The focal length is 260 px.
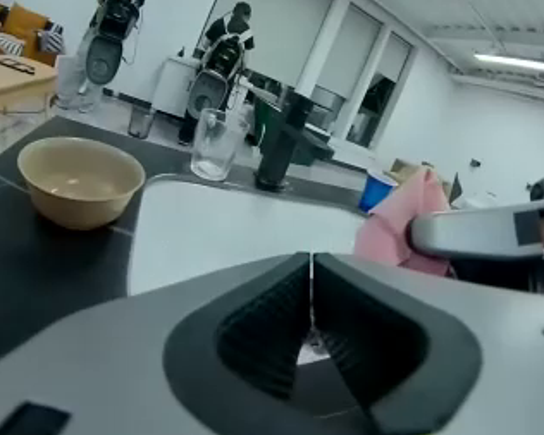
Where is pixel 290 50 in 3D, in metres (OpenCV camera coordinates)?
(0.219, -2.351, 3.163)

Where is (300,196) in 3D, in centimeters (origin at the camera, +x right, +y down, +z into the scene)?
(5.5, -3.9, 50.8)

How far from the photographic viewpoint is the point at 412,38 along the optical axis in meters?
3.354

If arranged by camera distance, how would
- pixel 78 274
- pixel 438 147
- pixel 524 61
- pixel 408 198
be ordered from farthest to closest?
1. pixel 438 147
2. pixel 524 61
3. pixel 78 274
4. pixel 408 198

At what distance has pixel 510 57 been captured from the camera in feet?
7.180

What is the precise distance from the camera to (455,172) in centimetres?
432.1

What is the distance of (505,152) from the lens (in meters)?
3.395

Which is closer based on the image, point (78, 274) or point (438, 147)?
point (78, 274)

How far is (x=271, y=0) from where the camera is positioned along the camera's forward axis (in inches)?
105.04

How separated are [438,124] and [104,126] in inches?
223.69

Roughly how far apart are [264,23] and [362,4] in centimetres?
164.1

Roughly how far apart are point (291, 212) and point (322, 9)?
3.872 m

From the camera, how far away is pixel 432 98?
4124 millimetres

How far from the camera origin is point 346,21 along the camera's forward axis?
10.043 feet

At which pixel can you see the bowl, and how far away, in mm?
[78, 181], 266 mm

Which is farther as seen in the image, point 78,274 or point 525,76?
point 525,76

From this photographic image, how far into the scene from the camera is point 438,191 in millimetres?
167

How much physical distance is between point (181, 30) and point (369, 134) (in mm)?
3618
